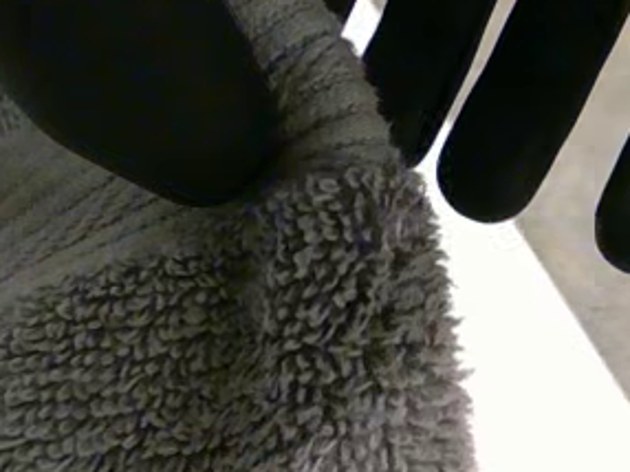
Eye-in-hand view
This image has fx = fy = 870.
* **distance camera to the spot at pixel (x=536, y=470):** 0.512 meters
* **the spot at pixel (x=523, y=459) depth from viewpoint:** 0.510 meters
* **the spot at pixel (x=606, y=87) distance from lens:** 0.625 meters
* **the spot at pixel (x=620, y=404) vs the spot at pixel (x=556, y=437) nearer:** the spot at pixel (x=556, y=437)
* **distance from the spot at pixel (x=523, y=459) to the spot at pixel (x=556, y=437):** 0.051 meters
